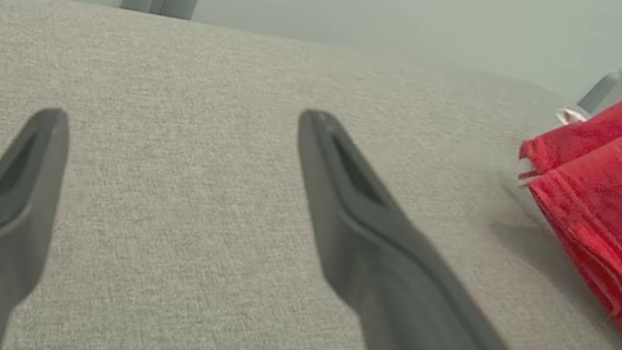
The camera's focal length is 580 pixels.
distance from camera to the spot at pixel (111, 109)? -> Its depth is about 29.2 centimetres.
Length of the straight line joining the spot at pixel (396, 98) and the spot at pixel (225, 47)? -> Somewhere around 13.9 centimetres.
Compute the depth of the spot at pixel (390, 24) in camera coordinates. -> It's roughly 81.2 centimetres from the lens.
